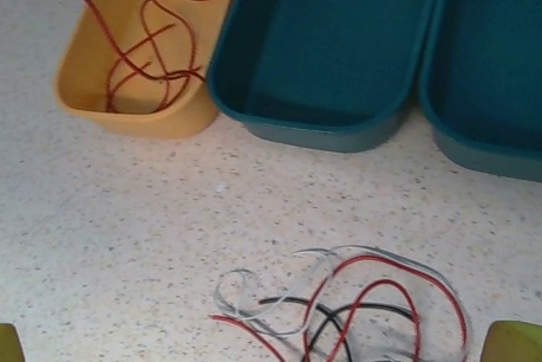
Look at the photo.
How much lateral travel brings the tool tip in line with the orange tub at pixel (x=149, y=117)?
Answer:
Left 0.081 m
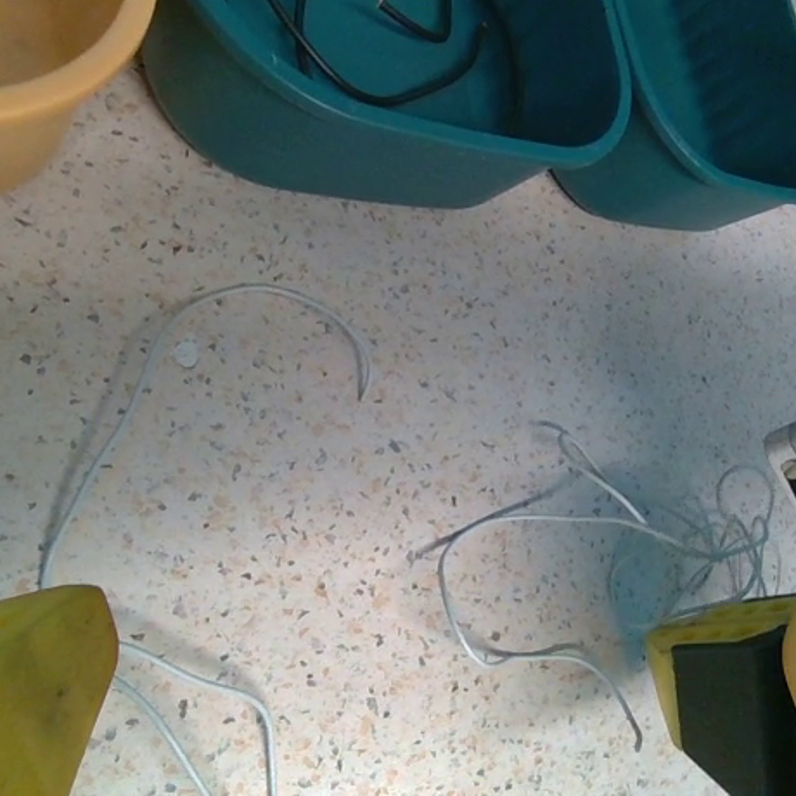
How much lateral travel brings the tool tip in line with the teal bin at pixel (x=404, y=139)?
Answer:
Left 0.012 m
